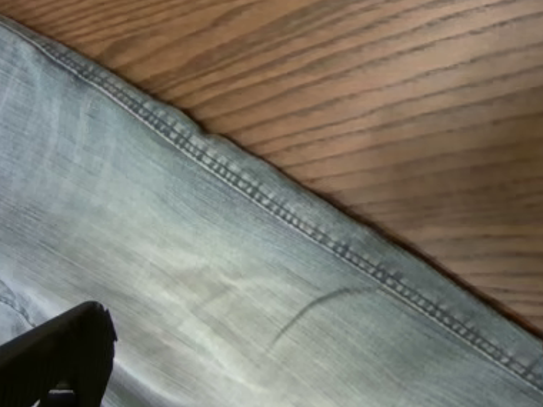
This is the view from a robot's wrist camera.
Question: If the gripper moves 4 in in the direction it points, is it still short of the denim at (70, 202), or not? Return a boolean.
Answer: true

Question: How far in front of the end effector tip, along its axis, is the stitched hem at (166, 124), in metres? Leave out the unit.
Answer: 0.168

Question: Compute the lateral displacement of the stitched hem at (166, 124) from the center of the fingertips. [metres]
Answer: 0.091 left

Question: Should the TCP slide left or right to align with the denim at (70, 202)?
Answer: left

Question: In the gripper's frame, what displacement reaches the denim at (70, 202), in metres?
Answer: 0.162 left, 0.072 down, 0.177 forward

